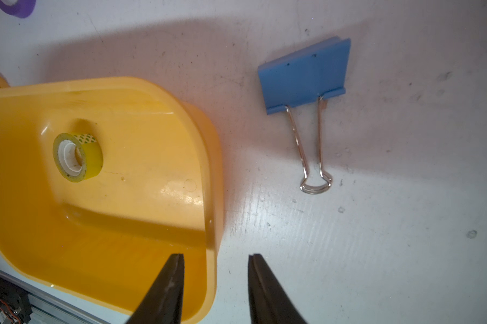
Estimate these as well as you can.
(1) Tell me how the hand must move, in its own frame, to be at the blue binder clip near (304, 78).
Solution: Right: 2.0 inches / up: 3.2 inches / forward: 2.5 inches.
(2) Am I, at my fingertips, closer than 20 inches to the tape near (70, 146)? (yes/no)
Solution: Yes.
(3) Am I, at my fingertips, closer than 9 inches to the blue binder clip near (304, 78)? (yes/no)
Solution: Yes.
